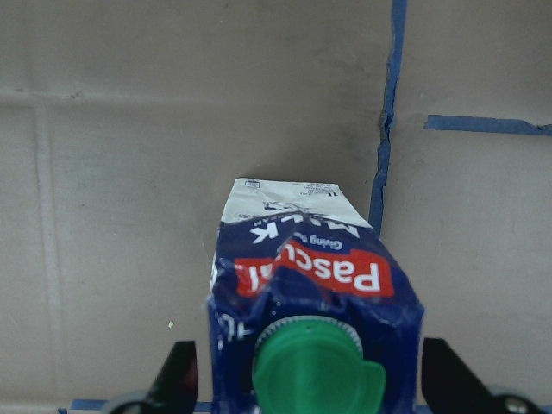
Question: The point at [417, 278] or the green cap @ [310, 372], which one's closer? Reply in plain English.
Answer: Between the point at [417, 278] and the green cap @ [310, 372], the nearer to the camera turns out to be the green cap @ [310, 372].

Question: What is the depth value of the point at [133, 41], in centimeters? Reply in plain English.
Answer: In camera coordinates, the point at [133, 41] has a depth of 25.9 centimeters.

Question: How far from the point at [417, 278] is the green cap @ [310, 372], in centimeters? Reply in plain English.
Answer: The distance separating the green cap @ [310, 372] and the point at [417, 278] is roughly 22.7 centimeters.

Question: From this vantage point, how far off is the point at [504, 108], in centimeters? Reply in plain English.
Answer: Along the camera's viewing axis, the point at [504, 108] is 28.1 centimeters out.

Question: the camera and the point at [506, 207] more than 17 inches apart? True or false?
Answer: False

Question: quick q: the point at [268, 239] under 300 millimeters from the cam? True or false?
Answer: True

